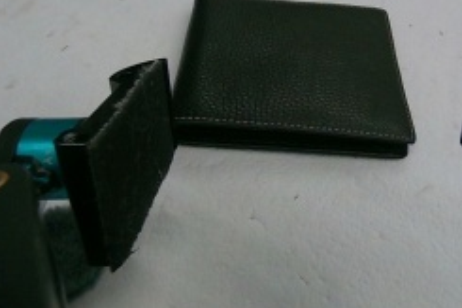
The image puts the wallet @ (x=291, y=85) at a depth of 19.5 cm.
From the image, the width of the wallet @ (x=291, y=85) is estimated at 10.8 cm.
